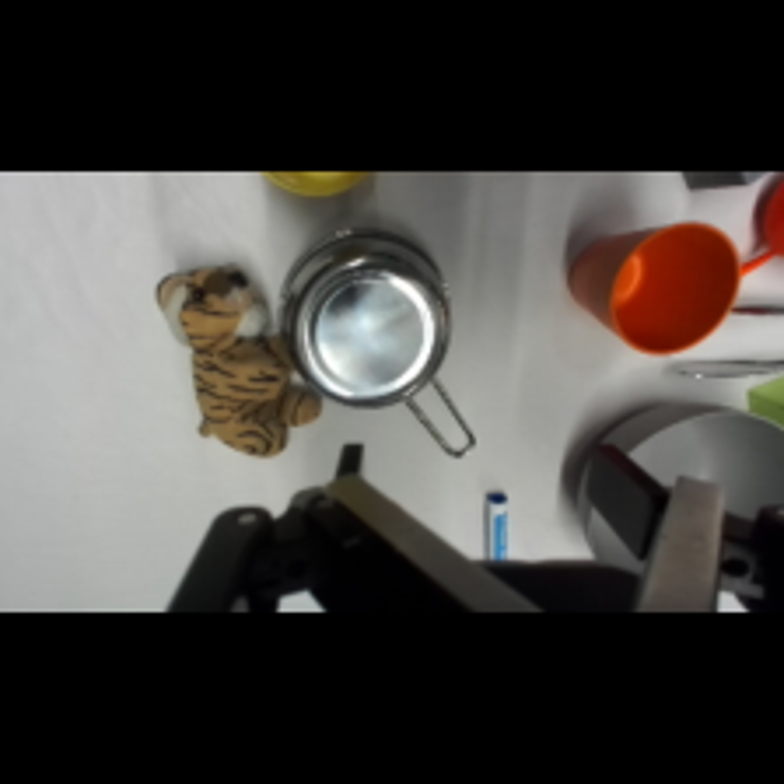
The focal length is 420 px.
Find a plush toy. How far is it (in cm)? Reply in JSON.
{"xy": [246, 397], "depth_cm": 28.1}
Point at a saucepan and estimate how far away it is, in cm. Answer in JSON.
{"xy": [365, 313], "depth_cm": 27.9}
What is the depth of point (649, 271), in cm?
32.3
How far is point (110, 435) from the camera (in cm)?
35.6
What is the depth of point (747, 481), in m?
0.388
